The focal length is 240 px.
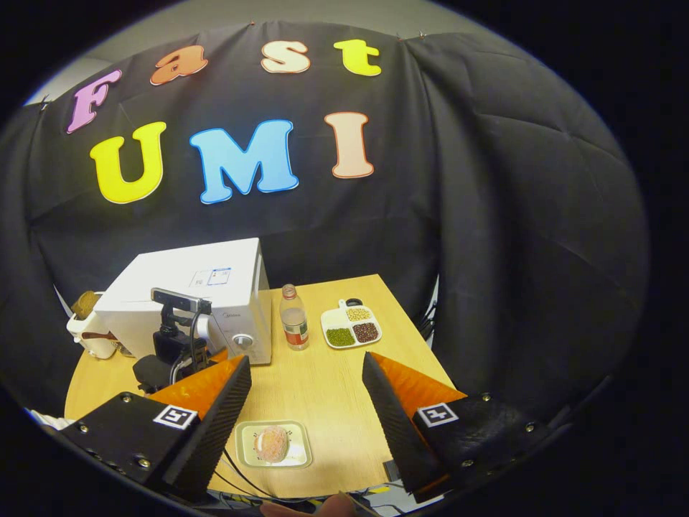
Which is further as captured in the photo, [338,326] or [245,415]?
[338,326]

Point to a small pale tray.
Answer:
(298, 454)

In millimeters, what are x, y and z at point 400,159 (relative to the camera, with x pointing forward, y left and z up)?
(782, -224, 419)

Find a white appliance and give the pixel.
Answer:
(89,336)

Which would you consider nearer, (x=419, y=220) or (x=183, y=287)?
(x=183, y=287)

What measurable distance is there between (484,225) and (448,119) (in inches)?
17.87

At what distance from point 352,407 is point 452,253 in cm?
63.1

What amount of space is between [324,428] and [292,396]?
0.379ft

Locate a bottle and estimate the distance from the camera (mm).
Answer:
[294,327], 488 mm

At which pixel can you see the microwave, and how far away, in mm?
[204,287], 387 mm

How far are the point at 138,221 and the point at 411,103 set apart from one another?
1157mm

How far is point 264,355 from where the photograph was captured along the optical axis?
459mm

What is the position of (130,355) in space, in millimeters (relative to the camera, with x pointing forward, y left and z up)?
(402, 632, -341)

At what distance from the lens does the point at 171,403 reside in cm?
6.2

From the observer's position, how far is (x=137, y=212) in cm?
54.7

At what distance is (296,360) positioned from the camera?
0.513 meters

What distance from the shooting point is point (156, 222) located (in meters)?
0.596

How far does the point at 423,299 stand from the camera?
3.326ft

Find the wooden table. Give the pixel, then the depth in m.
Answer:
(333, 388), 0.442 m

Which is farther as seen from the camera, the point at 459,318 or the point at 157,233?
the point at 459,318

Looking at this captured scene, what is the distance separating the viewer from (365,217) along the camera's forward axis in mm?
837

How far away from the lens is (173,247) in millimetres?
662
